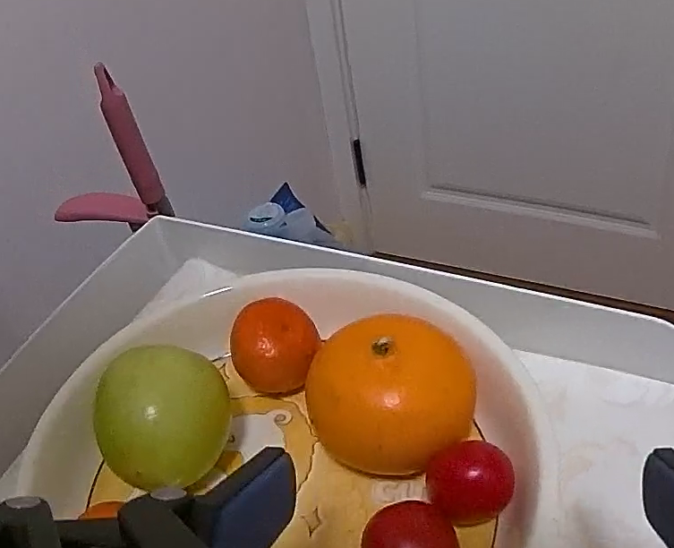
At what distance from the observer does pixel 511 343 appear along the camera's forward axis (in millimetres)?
272

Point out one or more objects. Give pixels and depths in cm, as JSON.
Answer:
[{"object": "bowl", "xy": [528, 396], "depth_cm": 22.1}]

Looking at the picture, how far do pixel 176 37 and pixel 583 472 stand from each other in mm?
895

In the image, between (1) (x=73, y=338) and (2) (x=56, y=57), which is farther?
(2) (x=56, y=57)

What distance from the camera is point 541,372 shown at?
263 mm

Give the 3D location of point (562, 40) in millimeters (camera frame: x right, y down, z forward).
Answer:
(358, -391, 1010)

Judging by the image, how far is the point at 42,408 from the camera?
284 mm

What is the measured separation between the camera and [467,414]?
0.222m

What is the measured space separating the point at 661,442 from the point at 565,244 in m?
1.097

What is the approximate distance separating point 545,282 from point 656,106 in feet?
1.585

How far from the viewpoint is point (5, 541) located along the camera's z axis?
0.269 feet

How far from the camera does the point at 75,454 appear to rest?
0.251 m

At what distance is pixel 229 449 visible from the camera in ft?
0.855

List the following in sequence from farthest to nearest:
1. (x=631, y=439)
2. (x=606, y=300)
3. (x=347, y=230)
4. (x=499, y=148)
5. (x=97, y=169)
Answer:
(x=347, y=230)
(x=606, y=300)
(x=499, y=148)
(x=97, y=169)
(x=631, y=439)

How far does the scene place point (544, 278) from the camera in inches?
53.13

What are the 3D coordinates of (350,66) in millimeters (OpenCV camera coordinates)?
(16, -399, 1249)

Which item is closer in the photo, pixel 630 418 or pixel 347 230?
pixel 630 418

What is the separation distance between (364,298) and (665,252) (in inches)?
42.05
